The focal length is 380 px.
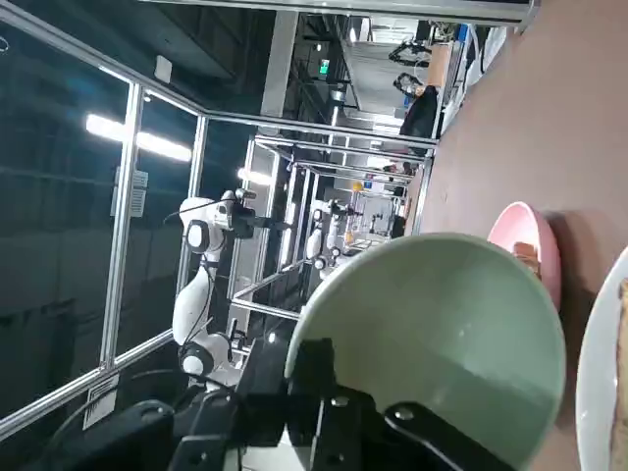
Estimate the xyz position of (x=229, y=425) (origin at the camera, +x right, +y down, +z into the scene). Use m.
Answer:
(-0.021, 0.045, 0.092)

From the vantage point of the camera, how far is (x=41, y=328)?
107.34 inches

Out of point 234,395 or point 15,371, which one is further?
point 15,371

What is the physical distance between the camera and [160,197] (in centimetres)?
366.0

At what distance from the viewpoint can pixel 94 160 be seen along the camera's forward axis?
9.662ft

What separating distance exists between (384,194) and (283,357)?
4681 mm

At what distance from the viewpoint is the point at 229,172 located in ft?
14.550

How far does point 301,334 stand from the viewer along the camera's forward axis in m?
0.142

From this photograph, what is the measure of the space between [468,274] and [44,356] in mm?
3449

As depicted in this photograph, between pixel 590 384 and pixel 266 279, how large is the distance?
352.5 cm

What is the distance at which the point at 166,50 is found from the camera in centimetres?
361.6

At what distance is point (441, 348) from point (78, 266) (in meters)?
3.369

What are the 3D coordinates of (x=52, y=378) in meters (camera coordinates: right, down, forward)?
(-2.020, 1.060, 2.871)

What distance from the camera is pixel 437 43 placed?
236.1cm

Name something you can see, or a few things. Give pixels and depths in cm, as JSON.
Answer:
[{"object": "pale-green cup", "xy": [441, 343], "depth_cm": 17.9}]

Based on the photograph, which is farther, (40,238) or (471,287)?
(40,238)

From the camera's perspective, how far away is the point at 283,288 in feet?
16.760

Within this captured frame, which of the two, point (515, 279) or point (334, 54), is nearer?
point (515, 279)
